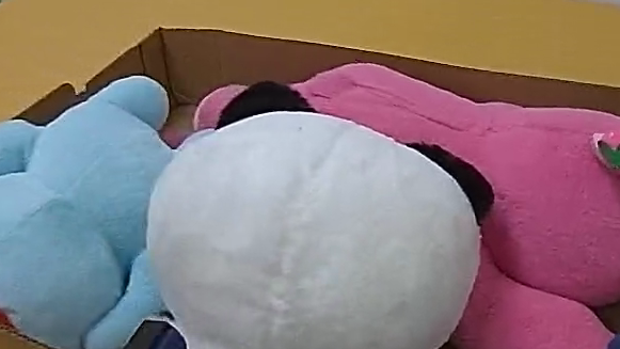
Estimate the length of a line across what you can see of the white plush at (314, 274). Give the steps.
True size ≈ 15.1 cm
Edges: (147, 223), (460, 319)
Apparent size = √((460 - 147)² + (319 - 223)²) = 327 px
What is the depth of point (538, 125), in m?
0.385
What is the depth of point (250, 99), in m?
0.357
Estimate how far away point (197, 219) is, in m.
0.272
